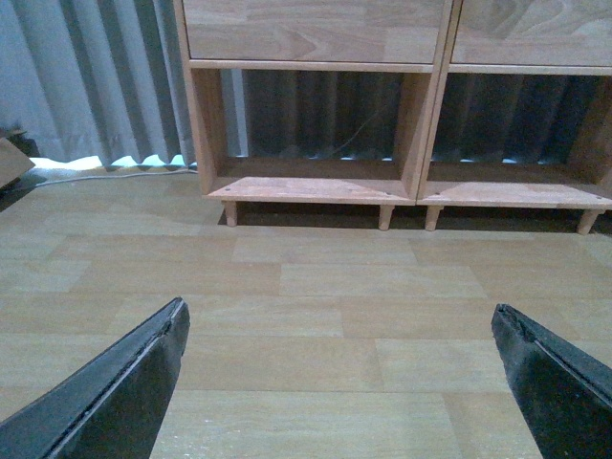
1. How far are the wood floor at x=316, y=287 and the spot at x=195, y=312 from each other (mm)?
288 mm
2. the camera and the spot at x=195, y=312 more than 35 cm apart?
Yes
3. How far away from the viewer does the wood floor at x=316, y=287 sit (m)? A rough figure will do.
0.94 m
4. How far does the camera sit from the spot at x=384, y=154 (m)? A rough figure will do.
1.33 m
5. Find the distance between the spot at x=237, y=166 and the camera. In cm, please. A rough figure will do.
126 cm
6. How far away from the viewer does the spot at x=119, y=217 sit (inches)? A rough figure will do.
47 in
